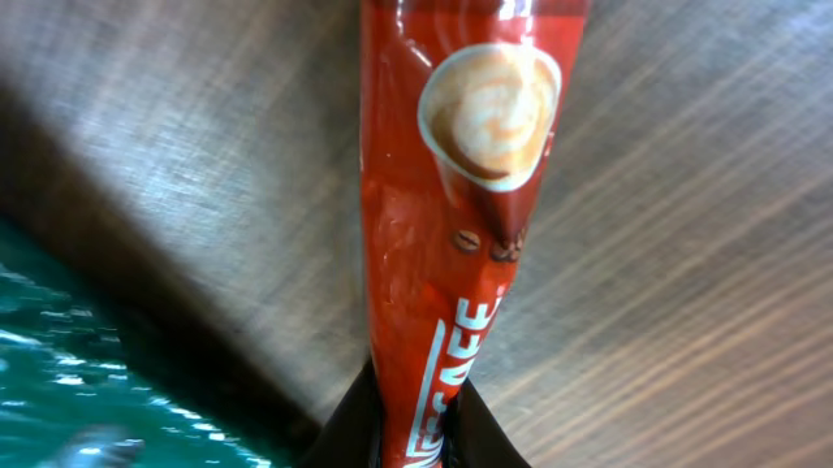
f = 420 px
gripper-frame vertical shift to the red-and-white packet	up 7 cm
